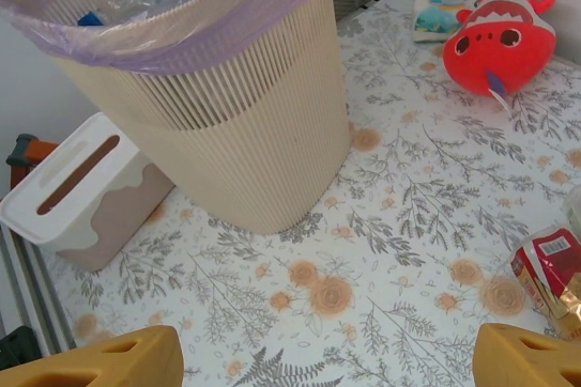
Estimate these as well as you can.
Q: What's the approach distance from the fingertips to the small packet at pixel (567, 287)? Give it in inches. Digits only.
A: 8.3
Q: relative position of the bin at pixel (223, 86) wrt fingertips in gripper coords
Give it in inches.
A: 3.1 to the left, 0.1 up, 9.9 forward
Q: How much left-right adjustment before the fingers are lined up with the small packet at pixel (567, 287)? Give it in inches.
A: 8.0 to the right
